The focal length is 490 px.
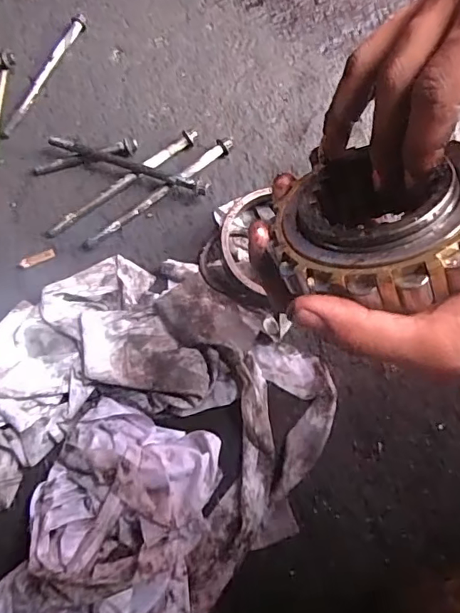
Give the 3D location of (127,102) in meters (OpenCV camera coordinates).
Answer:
(-0.128, -0.256, 0.582)

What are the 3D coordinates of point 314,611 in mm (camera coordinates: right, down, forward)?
(67, 236, 435)

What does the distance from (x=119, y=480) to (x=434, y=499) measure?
27.3 centimetres

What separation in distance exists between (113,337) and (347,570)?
0.934 feet

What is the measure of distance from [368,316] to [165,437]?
316 millimetres

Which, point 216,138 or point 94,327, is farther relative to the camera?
point 216,138

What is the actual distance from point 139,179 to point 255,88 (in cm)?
19.3

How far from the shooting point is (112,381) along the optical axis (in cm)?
47.4

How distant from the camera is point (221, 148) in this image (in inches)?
21.58

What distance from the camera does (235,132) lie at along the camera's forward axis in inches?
22.41

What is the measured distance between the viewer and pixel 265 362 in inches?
19.76

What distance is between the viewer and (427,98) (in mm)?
193

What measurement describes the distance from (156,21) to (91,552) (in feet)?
1.99

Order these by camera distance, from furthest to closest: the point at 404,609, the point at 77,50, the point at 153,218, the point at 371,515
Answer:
the point at 77,50
the point at 153,218
the point at 371,515
the point at 404,609

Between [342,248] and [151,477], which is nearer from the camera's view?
[342,248]

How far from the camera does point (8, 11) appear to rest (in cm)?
61.4

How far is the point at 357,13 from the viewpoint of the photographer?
24.23 inches

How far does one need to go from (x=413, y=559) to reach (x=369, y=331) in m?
0.33

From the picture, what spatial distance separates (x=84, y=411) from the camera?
19.11 inches

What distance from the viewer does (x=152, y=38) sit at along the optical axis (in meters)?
0.61

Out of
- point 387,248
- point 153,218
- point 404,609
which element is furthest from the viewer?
point 153,218

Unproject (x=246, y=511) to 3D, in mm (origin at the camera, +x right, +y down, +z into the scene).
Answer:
(14, 172, 459)
